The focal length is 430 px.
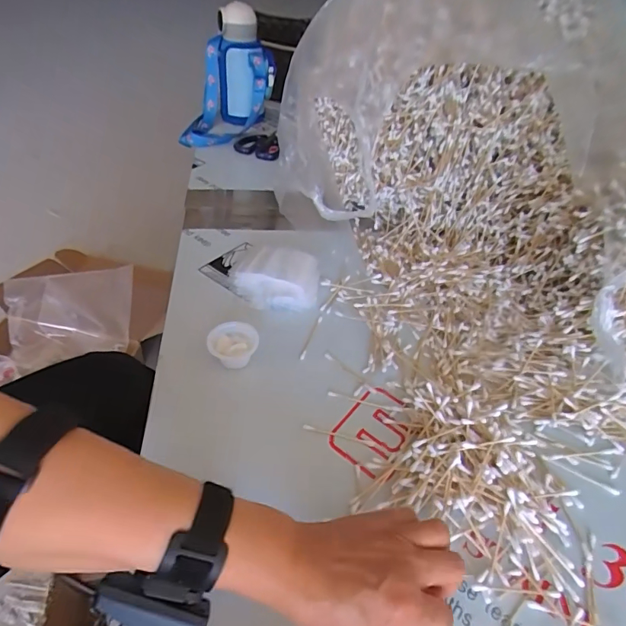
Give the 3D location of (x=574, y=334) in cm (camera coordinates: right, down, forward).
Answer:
(29.9, 2.5, 49.3)

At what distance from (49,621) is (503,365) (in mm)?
639

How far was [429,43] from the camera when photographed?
55.5 cm

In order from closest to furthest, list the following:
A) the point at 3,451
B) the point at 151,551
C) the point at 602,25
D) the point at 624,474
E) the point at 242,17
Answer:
the point at 3,451 < the point at 151,551 < the point at 624,474 < the point at 602,25 < the point at 242,17

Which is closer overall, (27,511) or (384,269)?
(27,511)

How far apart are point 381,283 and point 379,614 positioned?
38.6cm

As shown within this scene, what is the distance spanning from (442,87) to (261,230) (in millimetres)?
318

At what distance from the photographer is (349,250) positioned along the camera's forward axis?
0.63 m

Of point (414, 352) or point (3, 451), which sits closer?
point (3, 451)

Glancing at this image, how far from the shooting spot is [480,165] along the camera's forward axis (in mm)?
601

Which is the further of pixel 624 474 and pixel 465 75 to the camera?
pixel 465 75

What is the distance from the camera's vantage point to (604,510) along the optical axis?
0.39 metres

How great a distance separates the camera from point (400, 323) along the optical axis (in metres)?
0.53

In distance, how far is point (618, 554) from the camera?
1.211 ft

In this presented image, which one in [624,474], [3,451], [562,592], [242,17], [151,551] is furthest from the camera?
[242,17]

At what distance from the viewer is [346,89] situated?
60.9 cm

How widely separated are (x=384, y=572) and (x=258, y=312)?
330mm

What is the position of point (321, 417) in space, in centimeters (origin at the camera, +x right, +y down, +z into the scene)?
(0.9, 10.7, 44.1)

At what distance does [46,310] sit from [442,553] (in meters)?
0.97

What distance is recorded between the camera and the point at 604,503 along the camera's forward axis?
399 millimetres

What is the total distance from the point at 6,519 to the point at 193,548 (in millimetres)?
97

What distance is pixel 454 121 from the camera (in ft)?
1.93

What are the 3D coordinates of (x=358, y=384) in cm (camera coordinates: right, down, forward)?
(4.9, 7.7, 46.8)
